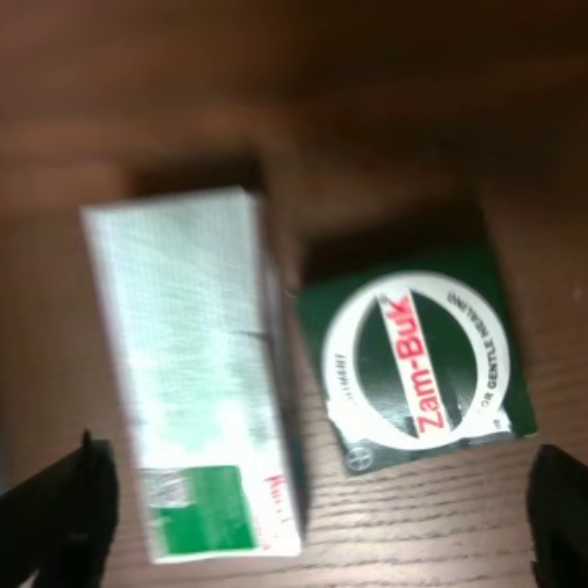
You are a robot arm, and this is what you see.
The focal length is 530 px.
Getting the TCP in line with the green-printed white box at (180, 258) takes 43 mm left and 14 mm up.
Relative to the end effector, the green Zam-Buk box at (404, 320) falls on the right.
Along the camera's viewing axis, the green Zam-Buk box at (404, 320) is 160 mm out.
